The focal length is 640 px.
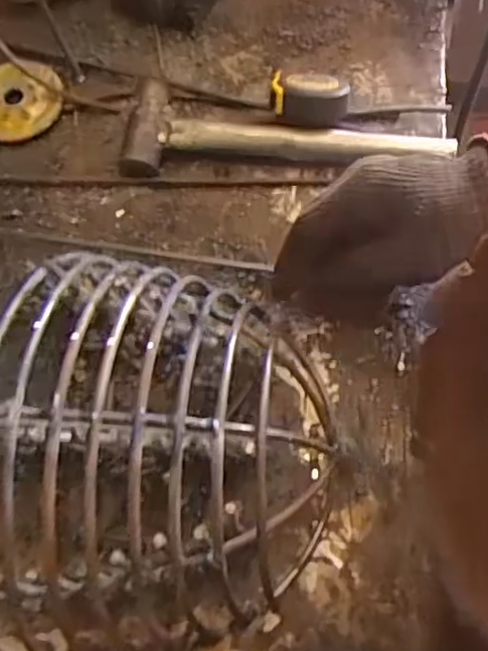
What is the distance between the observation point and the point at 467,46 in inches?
52.04

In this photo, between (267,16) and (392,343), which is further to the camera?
(267,16)

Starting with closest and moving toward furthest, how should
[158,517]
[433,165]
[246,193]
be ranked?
[433,165] < [158,517] < [246,193]

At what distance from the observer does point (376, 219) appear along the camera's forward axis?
0.36 m

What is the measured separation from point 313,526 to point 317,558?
1.8cm

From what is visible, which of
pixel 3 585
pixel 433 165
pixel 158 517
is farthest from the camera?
pixel 158 517

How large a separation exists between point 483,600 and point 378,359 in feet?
0.89

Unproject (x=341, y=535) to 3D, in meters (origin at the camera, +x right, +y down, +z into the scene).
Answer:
(0.059, 0.127, 0.396)

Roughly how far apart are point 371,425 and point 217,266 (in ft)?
0.50

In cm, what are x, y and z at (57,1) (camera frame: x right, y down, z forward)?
(-15.2, -26.4, 51.8)

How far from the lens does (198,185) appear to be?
1.584 ft

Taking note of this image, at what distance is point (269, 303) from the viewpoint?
0.45 metres

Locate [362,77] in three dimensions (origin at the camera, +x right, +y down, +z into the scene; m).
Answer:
(0.096, -0.200, 0.504)

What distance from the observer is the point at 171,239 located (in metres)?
0.47

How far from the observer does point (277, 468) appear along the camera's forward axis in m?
0.41

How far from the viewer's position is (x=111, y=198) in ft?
1.59

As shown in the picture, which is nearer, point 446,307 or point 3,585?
point 446,307

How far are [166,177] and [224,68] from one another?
111 mm

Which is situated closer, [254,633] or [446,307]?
[446,307]

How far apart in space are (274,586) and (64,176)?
0.32 metres

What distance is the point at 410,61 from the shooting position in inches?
19.89

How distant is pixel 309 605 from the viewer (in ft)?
1.26

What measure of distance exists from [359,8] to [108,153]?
245 millimetres
